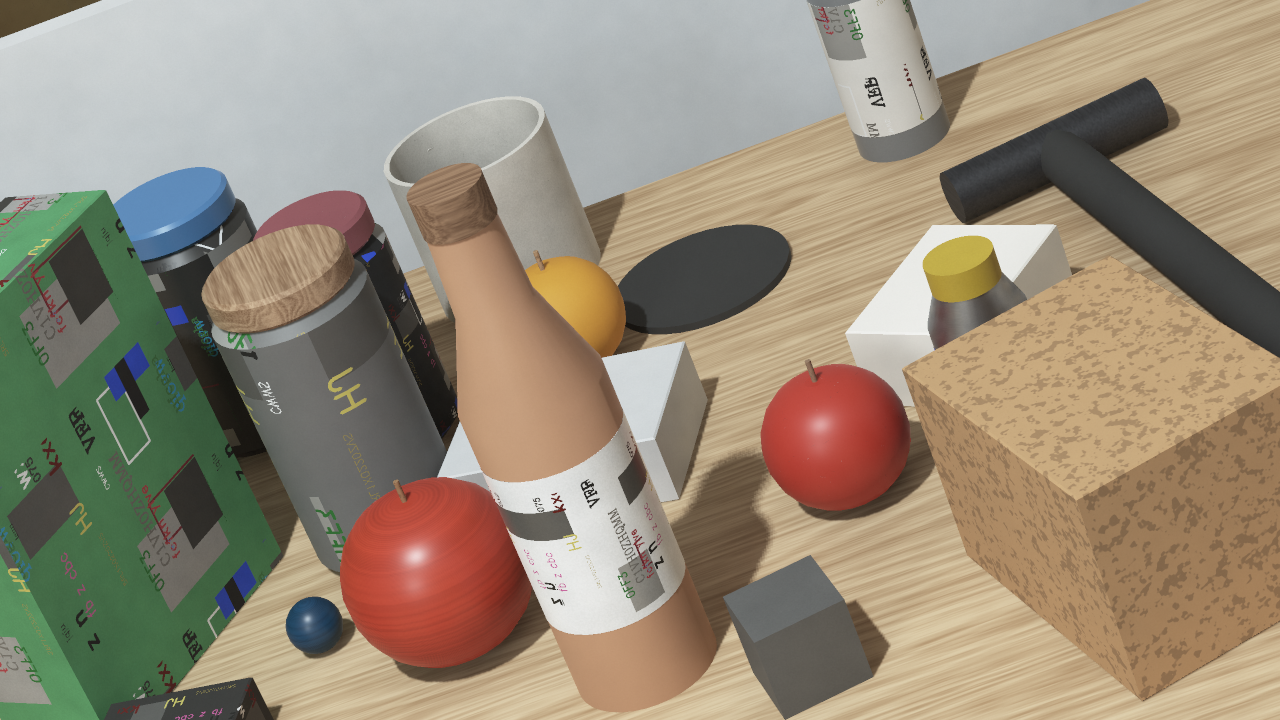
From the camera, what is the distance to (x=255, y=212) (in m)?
1.864

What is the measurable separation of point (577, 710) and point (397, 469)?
0.170m

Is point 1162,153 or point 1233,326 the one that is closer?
point 1233,326

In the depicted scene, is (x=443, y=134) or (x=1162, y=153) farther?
(x=443, y=134)

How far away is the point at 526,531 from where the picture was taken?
3.888 ft

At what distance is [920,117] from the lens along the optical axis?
1539 millimetres

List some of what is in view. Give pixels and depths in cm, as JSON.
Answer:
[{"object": "bottle", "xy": [562, 463], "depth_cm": 116.4}, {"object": "coaster", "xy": [704, 278], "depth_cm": 150.3}]

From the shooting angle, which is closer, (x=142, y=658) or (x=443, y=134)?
(x=142, y=658)

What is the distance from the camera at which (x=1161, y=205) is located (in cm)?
137.1

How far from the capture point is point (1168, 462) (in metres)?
1.084

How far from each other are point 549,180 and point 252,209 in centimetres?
38.8

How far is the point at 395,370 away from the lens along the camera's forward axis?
52.99 inches

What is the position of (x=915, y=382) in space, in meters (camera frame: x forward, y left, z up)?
(1.182, -0.106, -0.009)

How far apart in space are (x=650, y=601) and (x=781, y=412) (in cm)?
11.5

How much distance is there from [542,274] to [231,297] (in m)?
0.185

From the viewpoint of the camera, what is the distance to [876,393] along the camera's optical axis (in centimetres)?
126.8

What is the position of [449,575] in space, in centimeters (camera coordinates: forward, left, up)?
(124.8, 7.8, -8.8)

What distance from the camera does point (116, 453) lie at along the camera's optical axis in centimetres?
132.5
